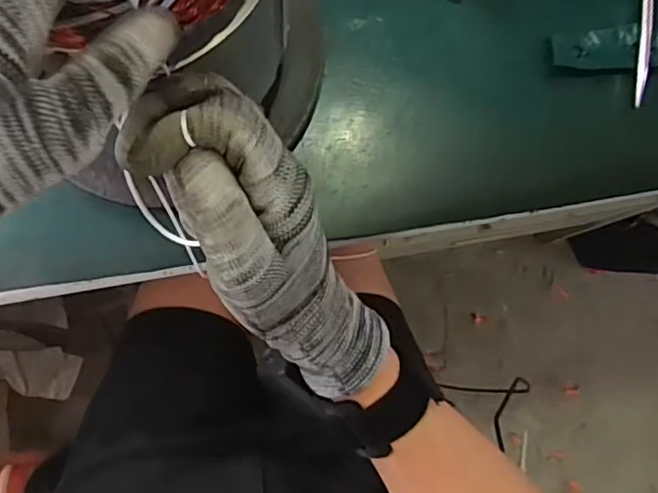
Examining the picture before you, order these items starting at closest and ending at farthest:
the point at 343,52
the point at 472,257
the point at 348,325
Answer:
the point at 348,325 < the point at 343,52 < the point at 472,257

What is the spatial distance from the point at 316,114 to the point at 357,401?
17.8cm

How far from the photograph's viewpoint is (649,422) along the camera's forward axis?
112.7 cm

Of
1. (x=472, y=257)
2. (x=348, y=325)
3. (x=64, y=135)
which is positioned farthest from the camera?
(x=472, y=257)

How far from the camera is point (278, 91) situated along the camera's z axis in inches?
14.08

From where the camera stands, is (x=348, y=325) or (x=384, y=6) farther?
(x=384, y=6)

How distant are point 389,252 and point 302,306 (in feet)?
1.600

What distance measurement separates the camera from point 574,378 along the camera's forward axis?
1.101 m

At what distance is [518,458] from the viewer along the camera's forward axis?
1.079 m

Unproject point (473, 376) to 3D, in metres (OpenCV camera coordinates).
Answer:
(0.247, 0.222, 1.085)

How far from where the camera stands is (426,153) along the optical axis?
38.6 cm

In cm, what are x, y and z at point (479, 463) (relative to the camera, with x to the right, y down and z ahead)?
(7.0, 10.3, 30.3)

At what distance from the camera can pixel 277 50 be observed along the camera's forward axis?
323mm

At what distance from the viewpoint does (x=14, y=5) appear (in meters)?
0.150

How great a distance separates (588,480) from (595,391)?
145 millimetres

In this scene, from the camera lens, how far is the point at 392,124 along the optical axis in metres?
0.379

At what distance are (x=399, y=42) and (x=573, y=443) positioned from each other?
90.9 centimetres

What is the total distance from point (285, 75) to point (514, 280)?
0.830m

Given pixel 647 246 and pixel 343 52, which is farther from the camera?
pixel 647 246

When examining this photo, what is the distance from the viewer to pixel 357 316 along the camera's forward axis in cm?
27.8

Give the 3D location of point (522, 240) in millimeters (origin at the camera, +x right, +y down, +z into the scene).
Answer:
(338, -16, 1088)

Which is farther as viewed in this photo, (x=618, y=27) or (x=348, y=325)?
(x=618, y=27)

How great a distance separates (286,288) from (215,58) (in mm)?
153
